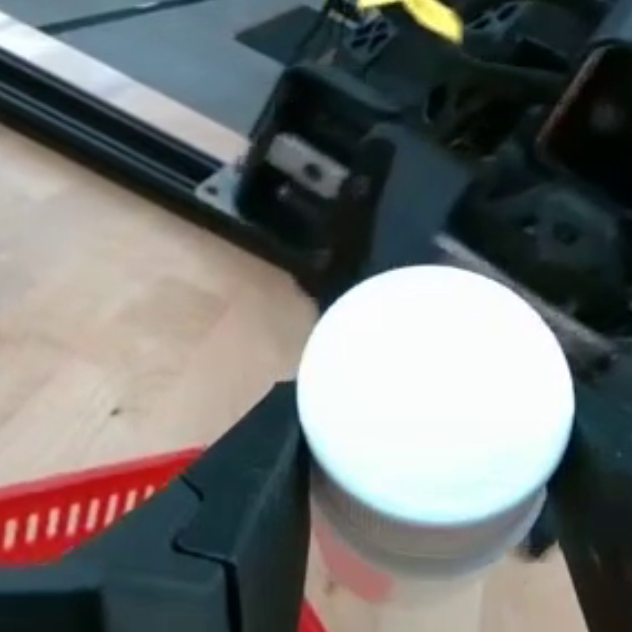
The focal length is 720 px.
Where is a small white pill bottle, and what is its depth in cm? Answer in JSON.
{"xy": [431, 373], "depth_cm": 9.0}
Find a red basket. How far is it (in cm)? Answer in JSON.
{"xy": [3, 526], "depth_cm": 23.3}
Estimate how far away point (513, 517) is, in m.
0.085
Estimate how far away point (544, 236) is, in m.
0.183
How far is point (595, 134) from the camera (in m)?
0.176
